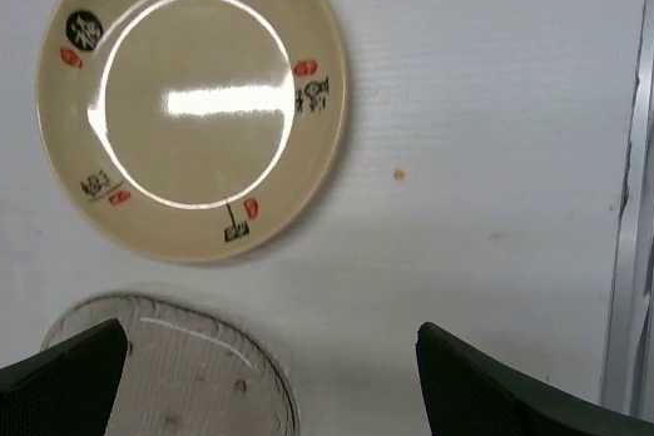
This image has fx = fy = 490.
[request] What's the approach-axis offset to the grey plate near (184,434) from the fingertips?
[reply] 0.021 m
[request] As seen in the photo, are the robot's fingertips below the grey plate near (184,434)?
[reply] no
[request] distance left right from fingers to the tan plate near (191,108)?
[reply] 0.044 m to the left
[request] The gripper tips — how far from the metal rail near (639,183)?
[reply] 0.175 m
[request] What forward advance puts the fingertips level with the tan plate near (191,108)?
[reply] 0.134 m
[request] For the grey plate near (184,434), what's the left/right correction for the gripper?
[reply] 0.052 m to the left
